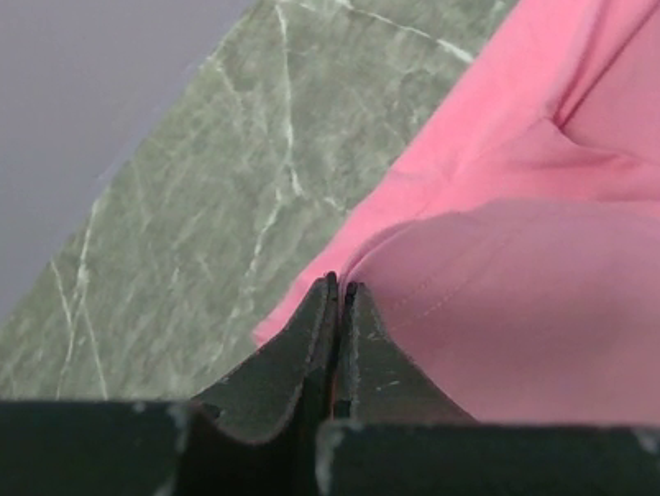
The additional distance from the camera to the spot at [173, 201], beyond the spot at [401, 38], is 8 cm.
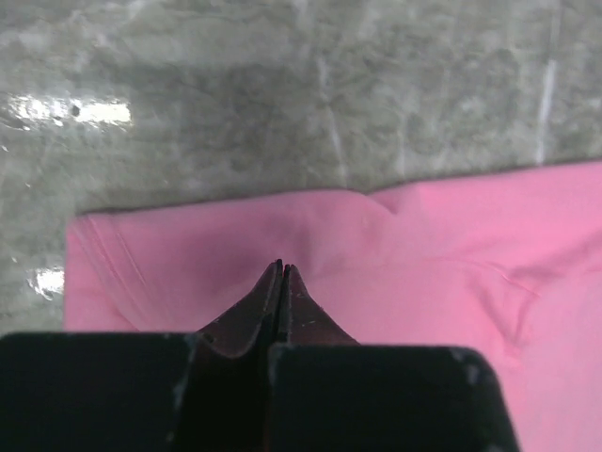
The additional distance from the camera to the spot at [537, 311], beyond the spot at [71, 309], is 9 cm.
